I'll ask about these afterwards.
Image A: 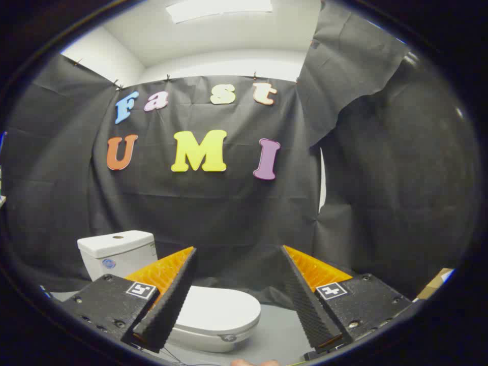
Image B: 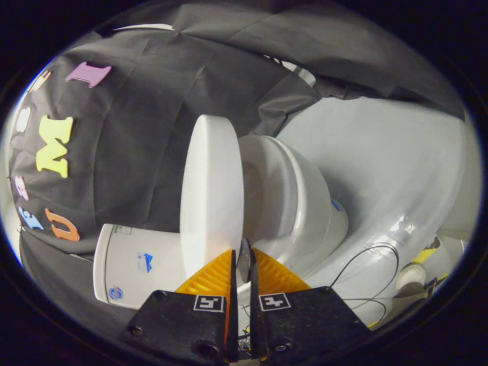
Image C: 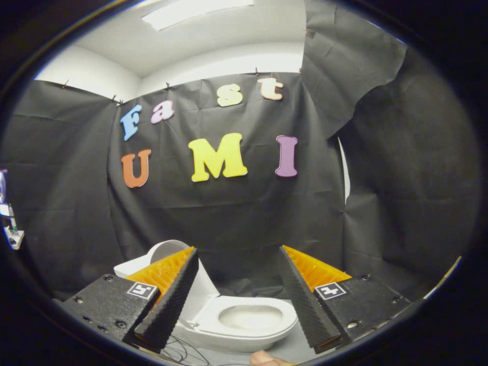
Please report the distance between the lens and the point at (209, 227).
108.0 cm
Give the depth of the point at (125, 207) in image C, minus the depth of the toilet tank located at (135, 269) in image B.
72.0 cm
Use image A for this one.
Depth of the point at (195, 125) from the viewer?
109.4 cm
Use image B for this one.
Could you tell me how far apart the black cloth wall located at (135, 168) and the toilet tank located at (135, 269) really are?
62.2 cm
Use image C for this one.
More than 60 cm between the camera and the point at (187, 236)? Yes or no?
yes
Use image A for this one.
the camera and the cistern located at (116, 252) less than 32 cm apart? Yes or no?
no
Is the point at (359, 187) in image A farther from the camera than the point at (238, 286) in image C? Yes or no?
no
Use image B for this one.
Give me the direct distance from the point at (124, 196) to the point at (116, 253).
54.0 cm
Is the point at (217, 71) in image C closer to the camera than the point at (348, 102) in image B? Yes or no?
no
